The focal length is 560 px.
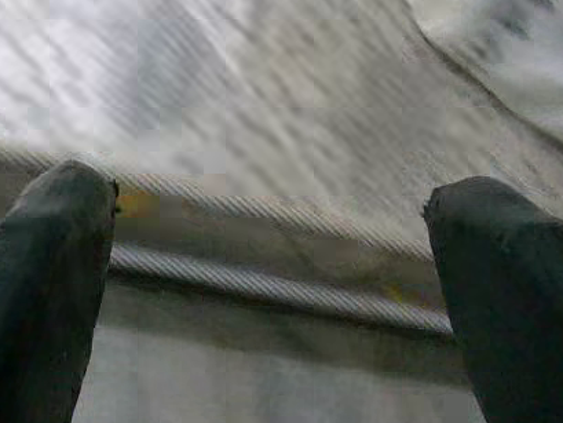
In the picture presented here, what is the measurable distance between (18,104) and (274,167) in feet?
0.512

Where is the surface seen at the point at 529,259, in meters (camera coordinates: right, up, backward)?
(0.032, -0.006, -0.076)

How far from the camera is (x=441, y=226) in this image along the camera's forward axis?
0.102m

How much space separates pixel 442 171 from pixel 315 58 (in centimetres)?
10.9

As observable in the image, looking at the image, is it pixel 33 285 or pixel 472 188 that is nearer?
pixel 33 285

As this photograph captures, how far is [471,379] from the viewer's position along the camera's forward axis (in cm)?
9.5

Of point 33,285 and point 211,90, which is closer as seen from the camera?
point 33,285

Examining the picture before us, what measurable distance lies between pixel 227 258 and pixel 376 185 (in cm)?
11.1

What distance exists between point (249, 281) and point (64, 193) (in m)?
0.318

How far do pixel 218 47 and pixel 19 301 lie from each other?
1.004 feet

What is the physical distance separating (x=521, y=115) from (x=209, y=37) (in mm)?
216

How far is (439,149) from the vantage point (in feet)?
1.222

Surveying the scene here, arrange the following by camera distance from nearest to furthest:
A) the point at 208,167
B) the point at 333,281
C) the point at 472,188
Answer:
1. the point at 472,188
2. the point at 208,167
3. the point at 333,281

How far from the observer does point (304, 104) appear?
353 millimetres

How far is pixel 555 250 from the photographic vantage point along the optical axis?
0.247 ft

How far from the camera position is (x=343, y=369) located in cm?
80.3

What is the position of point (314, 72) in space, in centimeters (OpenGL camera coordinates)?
(2.1, 8.9, -35.8)

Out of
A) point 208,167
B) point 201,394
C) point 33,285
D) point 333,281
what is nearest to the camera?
point 33,285

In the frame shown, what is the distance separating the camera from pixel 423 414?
0.830 metres

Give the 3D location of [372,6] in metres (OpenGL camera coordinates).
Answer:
(0.061, 0.139, -0.377)

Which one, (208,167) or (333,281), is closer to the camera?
(208,167)

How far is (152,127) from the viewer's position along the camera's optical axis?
1.069 feet

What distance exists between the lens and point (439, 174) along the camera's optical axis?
37.0 centimetres
